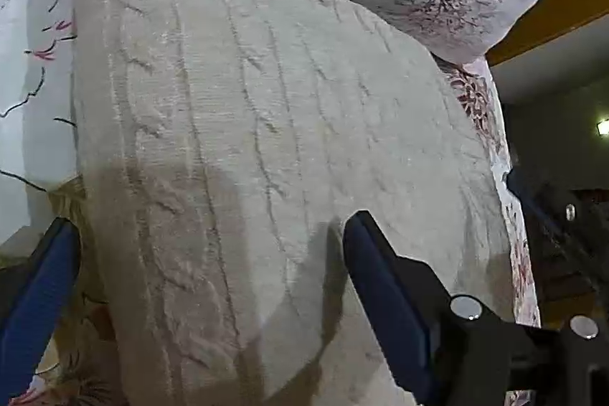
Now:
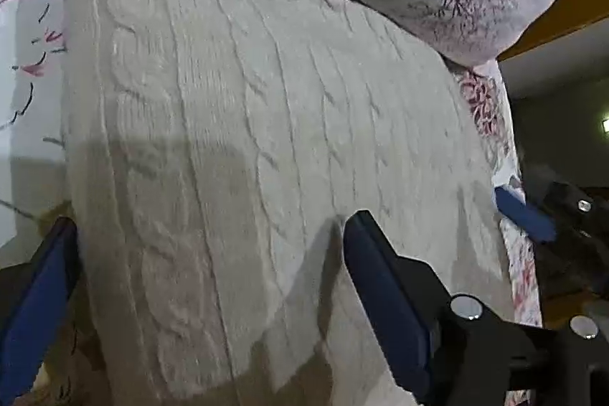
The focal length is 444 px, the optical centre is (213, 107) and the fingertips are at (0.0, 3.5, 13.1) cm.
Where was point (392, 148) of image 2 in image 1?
[388, 145]
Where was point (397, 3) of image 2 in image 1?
[384, 0]
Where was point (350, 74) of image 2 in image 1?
[343, 67]
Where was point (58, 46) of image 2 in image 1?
[67, 34]
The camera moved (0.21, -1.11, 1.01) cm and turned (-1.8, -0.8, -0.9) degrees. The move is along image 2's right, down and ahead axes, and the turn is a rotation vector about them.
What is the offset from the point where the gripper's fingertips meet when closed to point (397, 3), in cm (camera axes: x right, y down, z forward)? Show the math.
Match in image 1: (384, 0)
Lens distortion: large, but it mostly cancels out here
Without the rotation = (384, 0) rotated by (1.8, 0.8, 0.9) degrees = (394, -13)
Shift in y = -13 - 3 = -16 px
Pixels from centre = -13 - 107 = -120 px
Depth = (focal length * move down - pixels from centre * move ahead) / shift = (444 * (-1.11) - (-120) * 1.01) / (-16) = (-492.84 - (-121.2)) / (-16) = -371.64 / (-16) = 23.2 cm
Right of the camera ~ 10.4 cm
Down from the camera ~ -5.9 cm
Offset = (right, down, depth) - fingertips = (10.4, -5.9, 23.2) - (0.0, 3.5, 13.1) = (10.4, -9.4, 10.1) cm
Is that point where the fingertips would close? no
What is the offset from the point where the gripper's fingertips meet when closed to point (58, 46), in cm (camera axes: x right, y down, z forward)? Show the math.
Match in image 1: (67, 34)
Lens distortion: small
Without the rotation = (67, 34) rotated by (1.8, 0.8, 0.9) degrees = (74, 18)
Shift in y = 18 - 46 = -28 px
Pixels from centre = 18 - 107 = -89 px
Depth = (focal length * move down - pixels from centre * move ahead) / shift = (444 * (-1.11) - (-89) * 1.01) / (-28) = (-492.84 - (-89.89)) / (-28) = -402.95 / (-28) = 14.4 cm
Right of the camera ~ -5.3 cm
Down from the camera ~ -2.1 cm
Offset = (right, down, depth) - fingertips = (-5.3, -2.1, 14.4) - (0.0, 3.5, 13.1) = (-5.3, -5.6, 1.3) cm
Is that point where the fingertips would close? no
